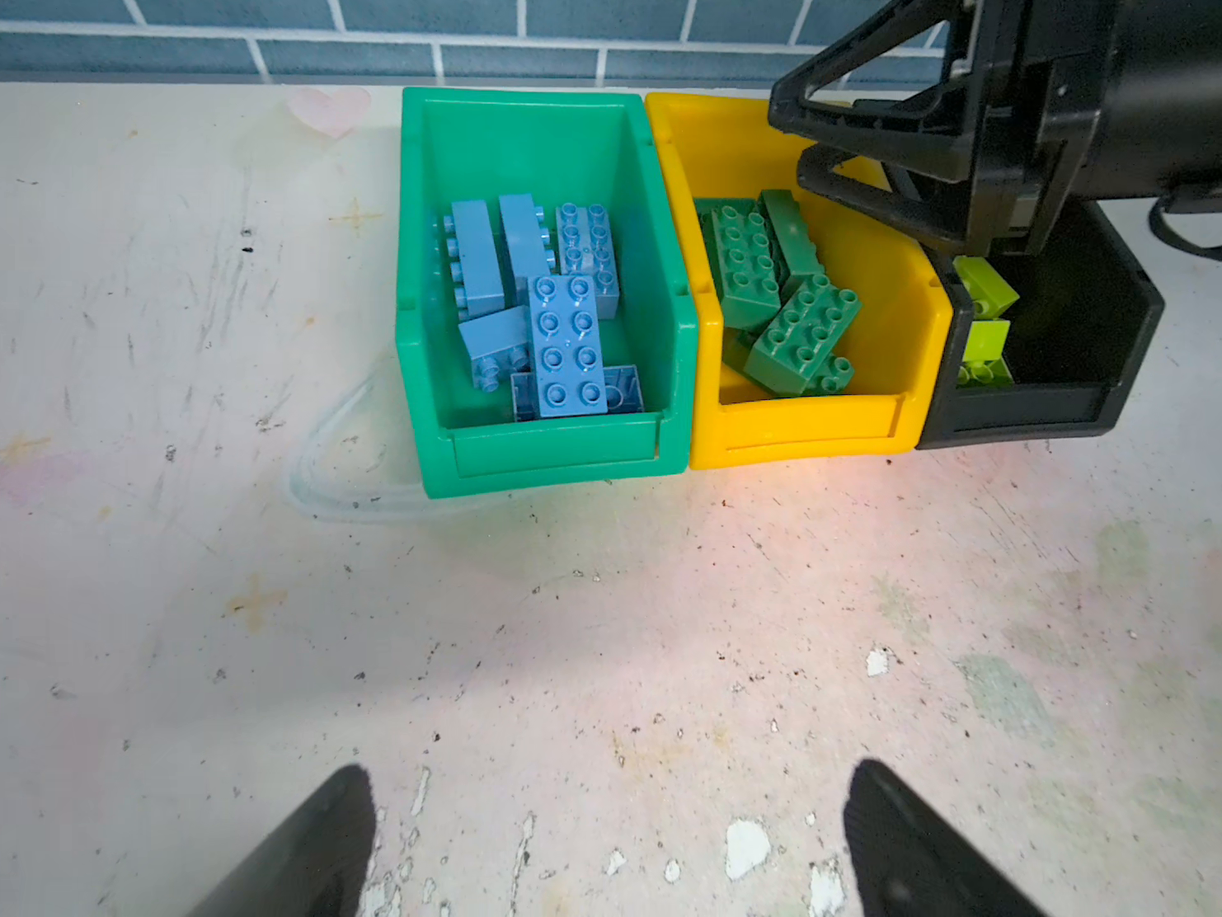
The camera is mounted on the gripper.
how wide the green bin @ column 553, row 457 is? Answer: 12.3 cm
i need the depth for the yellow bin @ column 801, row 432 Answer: 26.9 cm
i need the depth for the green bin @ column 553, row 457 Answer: 24.9 cm
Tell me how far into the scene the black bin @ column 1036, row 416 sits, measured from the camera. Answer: 29.4 cm
